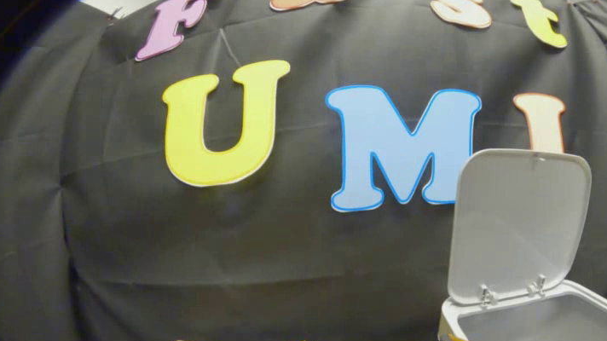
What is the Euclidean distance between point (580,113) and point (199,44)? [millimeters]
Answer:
1197 mm
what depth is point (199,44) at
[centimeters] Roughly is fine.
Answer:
71 cm
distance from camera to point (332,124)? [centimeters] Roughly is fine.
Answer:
63 cm
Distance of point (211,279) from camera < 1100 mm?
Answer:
Yes
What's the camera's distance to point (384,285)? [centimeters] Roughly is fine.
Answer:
58 cm
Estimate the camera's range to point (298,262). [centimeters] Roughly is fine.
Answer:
61 cm
